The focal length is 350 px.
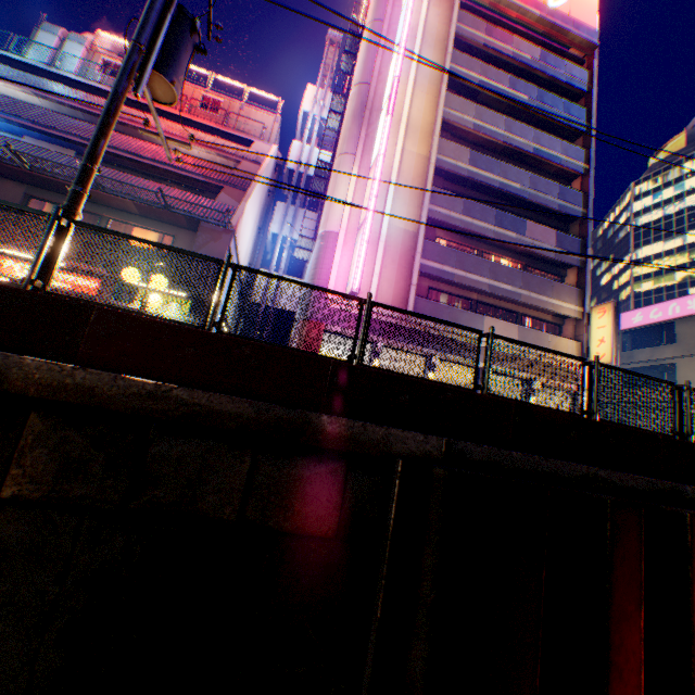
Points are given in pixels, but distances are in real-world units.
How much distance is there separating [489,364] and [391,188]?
46.9 ft

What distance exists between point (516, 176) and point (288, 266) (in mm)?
15439

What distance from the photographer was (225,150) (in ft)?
64.9

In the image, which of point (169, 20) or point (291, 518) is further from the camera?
point (169, 20)

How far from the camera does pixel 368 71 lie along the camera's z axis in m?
18.9

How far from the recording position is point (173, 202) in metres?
14.6

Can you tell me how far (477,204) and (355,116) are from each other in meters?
7.98

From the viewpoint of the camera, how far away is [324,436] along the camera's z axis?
4305 mm

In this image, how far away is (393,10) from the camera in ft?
66.0

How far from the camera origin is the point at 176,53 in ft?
21.2

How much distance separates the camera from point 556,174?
2239 cm

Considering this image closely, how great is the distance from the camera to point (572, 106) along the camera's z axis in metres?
22.2

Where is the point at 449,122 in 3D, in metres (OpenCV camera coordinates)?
(5.73, -12.73, 19.62)

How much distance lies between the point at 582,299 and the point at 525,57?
52.1ft

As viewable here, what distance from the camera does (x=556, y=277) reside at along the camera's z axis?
21484 mm

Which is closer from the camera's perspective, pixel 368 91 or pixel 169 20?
pixel 169 20

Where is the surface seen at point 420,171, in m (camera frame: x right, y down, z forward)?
(3.93, -9.47, 18.64)

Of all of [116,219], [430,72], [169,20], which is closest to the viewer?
[169,20]

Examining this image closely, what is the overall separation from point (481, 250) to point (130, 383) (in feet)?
66.4

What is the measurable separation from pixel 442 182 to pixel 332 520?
20.6m

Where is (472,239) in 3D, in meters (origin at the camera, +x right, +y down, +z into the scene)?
(7.27, -6.26, 20.14)

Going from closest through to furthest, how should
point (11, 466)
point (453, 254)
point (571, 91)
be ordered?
point (11, 466)
point (453, 254)
point (571, 91)

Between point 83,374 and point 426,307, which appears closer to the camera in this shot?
point 83,374
